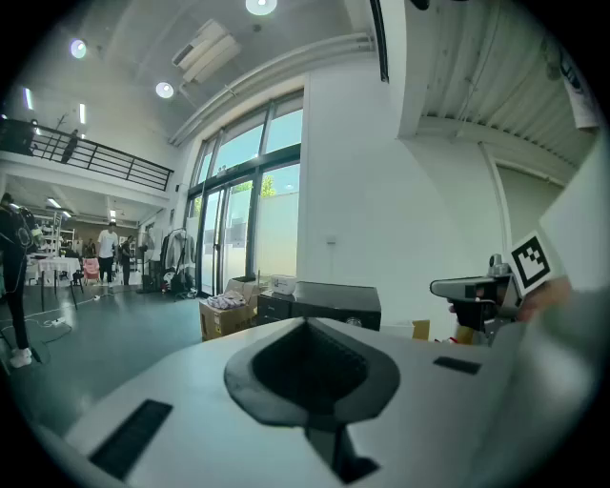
Tell me the distance from the camera to the spot at pixel x=191, y=149. In cm, please. approximately 308 cm
What's the distance from my viewpoint to the spot at pixel x=334, y=297? In cm, please. approximately 67 cm
What is the direct line distance between the spot at pixel x=191, y=149 and the spot at pixel x=235, y=225? In cm, please. approximately 330 cm
What's the range from the camera to the spot at pixel x=331, y=213? In cm, please. approximately 143 cm
Range to the spot at pixel x=181, y=202? In cm, please. approximately 308 cm
